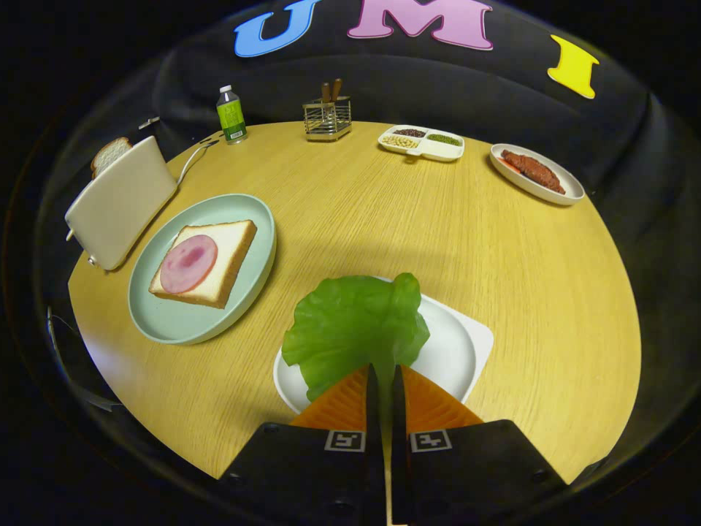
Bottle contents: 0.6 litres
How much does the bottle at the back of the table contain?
The bottle contains 0.6 litres.
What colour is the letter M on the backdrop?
Pink or light purple.
Need to know the nearer one: pixel (550,189) or the bread seen at (224,275).
the bread seen at (224,275)
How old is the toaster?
I can't tell the toaster's age from this photo.
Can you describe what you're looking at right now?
I see a wooden-looking table with a toaster, a slice of bread topped with a round pink slice on a plate, lettuce in front of my gripper, and other food dishes and a bottle further back.
